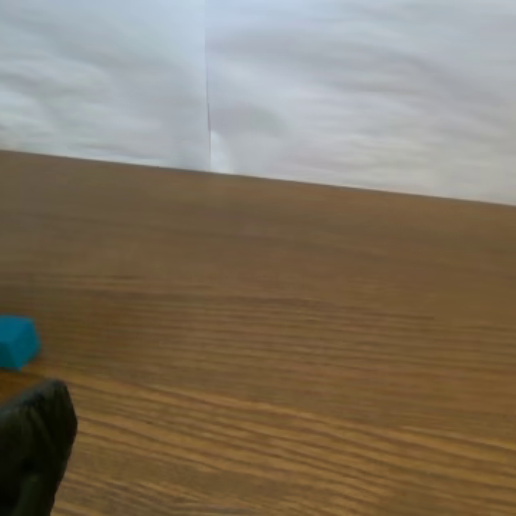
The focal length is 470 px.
[request] Would cropping away the left half of this picture keep the blue cube at (7, 341) in view?
[reply] No.
[request] Sliding the camera sideways to centre the blue cube at (7, 341), which way should it move, left or right?
[reply] Left.
